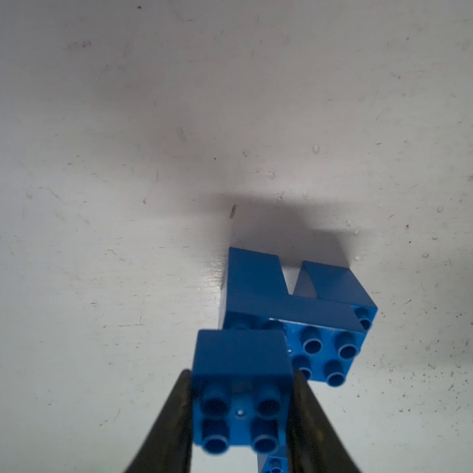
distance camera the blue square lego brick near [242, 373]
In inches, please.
approximately 3.2 inches
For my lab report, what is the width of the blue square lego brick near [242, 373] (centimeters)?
approximately 3.1 centimeters
